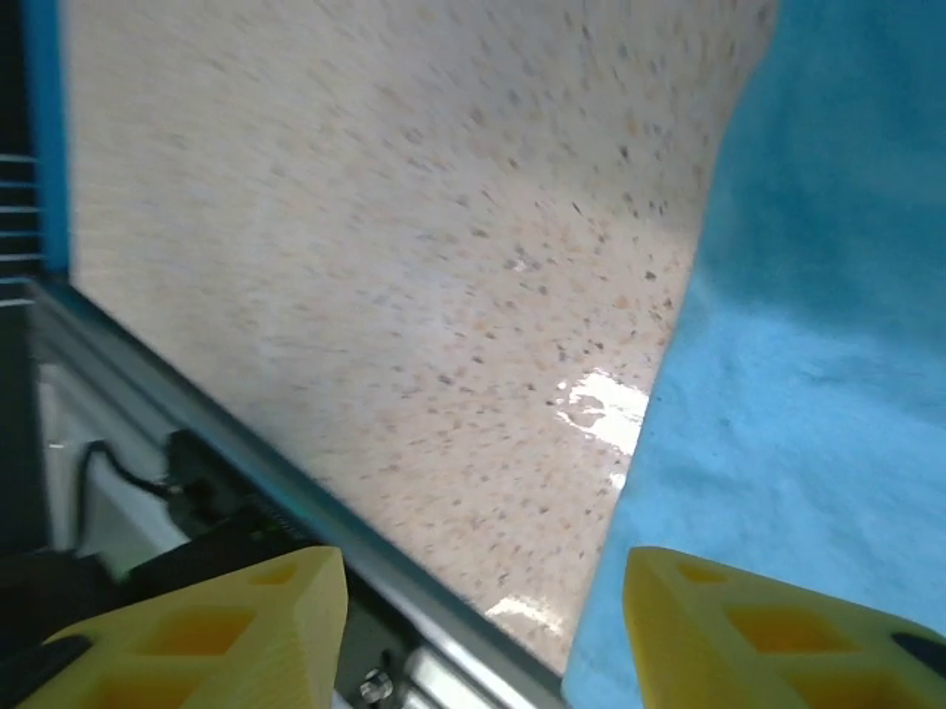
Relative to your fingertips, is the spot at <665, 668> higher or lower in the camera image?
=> lower
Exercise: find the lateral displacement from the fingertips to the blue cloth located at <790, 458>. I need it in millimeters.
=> right 83mm
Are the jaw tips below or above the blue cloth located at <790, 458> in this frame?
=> below
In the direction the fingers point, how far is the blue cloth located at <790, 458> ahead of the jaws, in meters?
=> 0.059m
